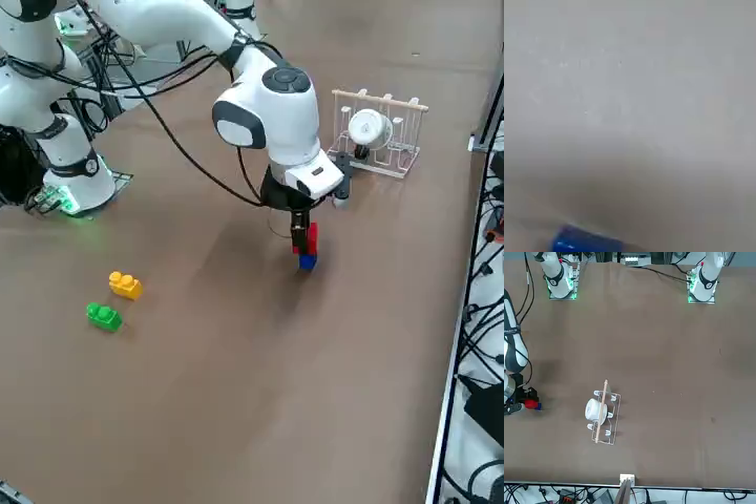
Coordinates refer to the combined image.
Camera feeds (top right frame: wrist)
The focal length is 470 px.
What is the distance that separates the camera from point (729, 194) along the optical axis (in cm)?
23.6

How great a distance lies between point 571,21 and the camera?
0.237 m

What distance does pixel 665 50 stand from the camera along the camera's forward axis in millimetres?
238

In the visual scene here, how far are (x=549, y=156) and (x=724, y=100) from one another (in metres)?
0.090

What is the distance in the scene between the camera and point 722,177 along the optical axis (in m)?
0.237

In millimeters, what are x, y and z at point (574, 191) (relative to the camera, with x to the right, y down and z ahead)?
(-28, 33, 233)

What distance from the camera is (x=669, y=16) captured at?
0.782 ft

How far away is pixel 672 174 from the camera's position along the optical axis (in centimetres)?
23.6

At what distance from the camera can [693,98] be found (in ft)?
0.779

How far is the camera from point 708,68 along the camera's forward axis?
9.38 inches

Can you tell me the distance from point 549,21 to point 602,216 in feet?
0.326

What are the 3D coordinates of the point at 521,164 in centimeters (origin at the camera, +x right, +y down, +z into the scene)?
(-5.4, 1.9, 23.3)

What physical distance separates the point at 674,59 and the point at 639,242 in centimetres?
9.2

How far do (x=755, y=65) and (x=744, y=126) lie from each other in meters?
0.030
